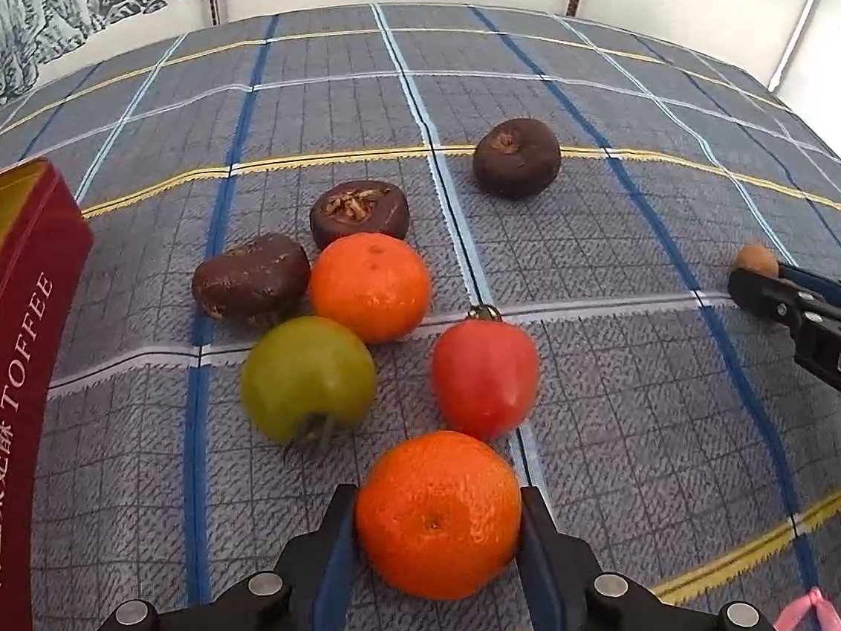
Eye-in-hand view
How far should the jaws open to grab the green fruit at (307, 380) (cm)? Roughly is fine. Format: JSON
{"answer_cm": 4}
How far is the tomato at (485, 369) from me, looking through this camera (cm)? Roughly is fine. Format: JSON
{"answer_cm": 12}
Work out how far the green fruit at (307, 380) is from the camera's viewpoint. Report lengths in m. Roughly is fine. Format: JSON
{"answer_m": 0.11}
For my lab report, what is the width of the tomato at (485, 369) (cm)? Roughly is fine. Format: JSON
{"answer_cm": 3}
